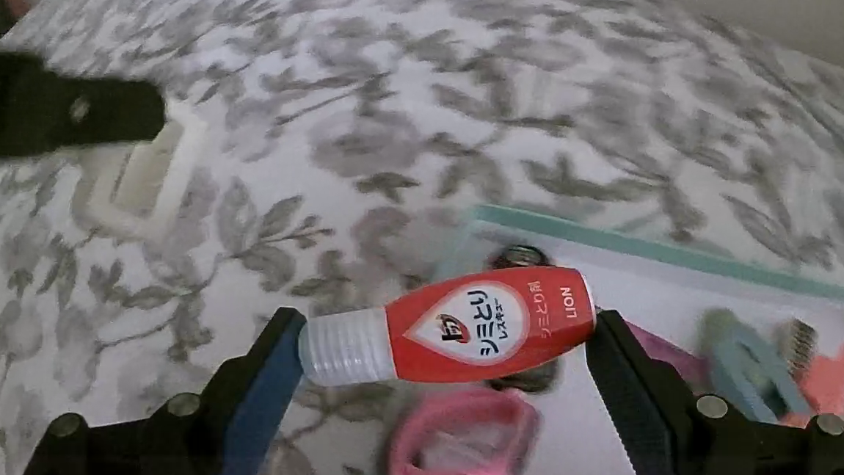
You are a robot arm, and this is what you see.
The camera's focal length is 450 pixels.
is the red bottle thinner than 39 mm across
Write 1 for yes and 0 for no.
1

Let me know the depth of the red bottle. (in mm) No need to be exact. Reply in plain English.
Estimated at 102 mm.

